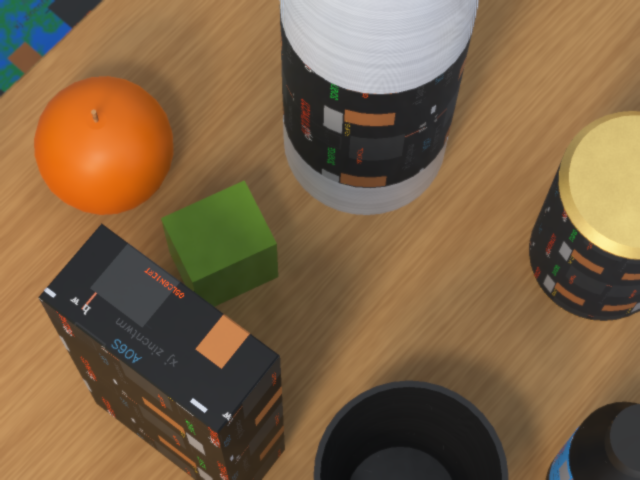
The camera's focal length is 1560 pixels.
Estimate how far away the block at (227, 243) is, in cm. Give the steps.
True size ≈ 5.1 cm
Edge pixels: (177, 267), (267, 225)
Apparent size = sqrt((267 - 177)^2 + (267 - 225)^2) = 99 px
Distance = focal length * true size / apparent size = 1560 * 5.1 / 99 = 80.4 cm
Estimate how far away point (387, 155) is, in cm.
75.2
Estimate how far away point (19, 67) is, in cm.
166.3
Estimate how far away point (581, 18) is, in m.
0.870
